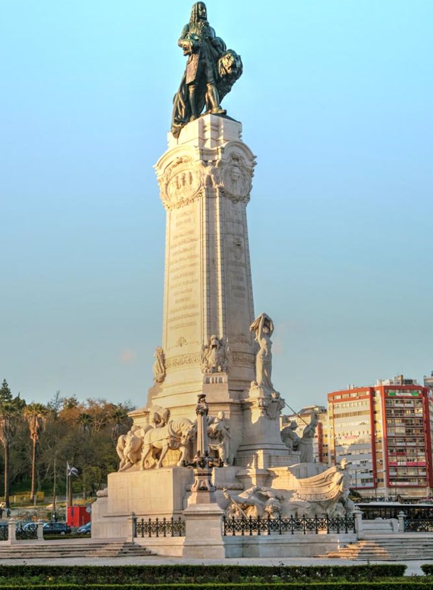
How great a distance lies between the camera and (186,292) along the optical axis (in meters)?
39.1

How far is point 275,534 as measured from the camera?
29465 mm

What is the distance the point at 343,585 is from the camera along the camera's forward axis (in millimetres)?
17876

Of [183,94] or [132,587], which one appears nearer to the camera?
[132,587]

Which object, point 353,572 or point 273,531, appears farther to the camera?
point 273,531

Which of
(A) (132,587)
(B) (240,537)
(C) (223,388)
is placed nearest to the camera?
(A) (132,587)

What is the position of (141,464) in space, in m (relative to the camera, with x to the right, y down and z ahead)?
(-3.09, 6.96, 36.94)

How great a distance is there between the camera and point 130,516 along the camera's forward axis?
34.5 meters

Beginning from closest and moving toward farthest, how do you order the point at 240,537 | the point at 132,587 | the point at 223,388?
the point at 132,587
the point at 240,537
the point at 223,388

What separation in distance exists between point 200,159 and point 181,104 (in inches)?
173

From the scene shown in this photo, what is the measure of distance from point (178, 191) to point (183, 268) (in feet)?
11.9

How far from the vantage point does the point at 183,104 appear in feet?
140

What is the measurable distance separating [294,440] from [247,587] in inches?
785

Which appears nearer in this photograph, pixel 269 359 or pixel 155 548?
pixel 155 548

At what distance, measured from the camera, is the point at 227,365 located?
37.2 metres

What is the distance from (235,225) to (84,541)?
588 inches

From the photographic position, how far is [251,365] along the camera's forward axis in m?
38.3

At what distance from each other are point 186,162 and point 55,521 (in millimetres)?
36843

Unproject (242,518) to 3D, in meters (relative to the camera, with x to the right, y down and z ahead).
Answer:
(0.86, 7.45, 29.98)

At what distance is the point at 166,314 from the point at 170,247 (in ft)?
10.0

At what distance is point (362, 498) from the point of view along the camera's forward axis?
78601 millimetres

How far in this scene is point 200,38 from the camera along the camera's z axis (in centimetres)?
4294

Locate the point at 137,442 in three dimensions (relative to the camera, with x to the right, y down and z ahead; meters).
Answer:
(-3.28, 6.11, 37.33)
